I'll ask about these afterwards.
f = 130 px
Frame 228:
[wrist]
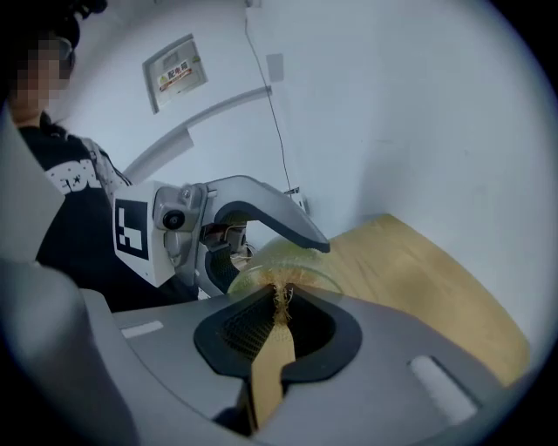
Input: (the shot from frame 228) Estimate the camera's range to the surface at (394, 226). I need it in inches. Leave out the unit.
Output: 13.4
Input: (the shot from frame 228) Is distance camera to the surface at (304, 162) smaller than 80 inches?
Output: yes
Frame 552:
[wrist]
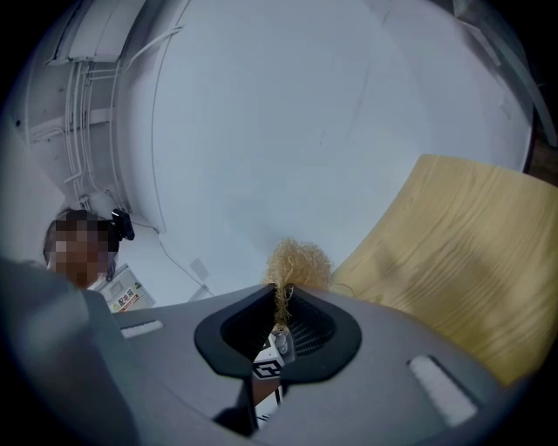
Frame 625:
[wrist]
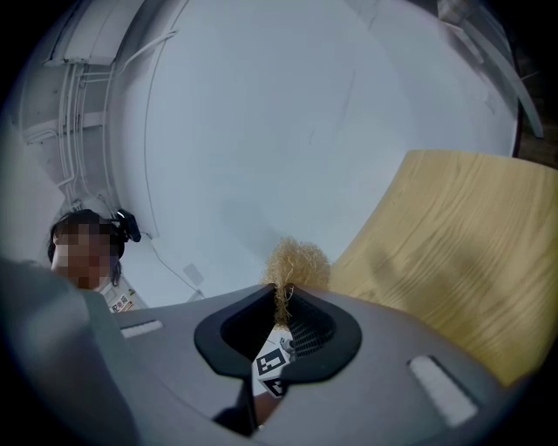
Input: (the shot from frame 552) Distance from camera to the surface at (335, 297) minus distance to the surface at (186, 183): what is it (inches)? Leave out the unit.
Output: -22.5
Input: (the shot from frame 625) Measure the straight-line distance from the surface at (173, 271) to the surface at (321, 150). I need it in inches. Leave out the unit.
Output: 53.7
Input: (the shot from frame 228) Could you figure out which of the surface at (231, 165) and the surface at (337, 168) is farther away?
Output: surface at (231, 165)
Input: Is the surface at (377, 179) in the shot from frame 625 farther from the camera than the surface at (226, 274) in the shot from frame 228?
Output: yes
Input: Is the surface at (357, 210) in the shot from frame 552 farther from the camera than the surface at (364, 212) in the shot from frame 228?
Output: no
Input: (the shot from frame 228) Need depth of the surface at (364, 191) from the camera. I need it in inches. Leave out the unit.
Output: 18.7
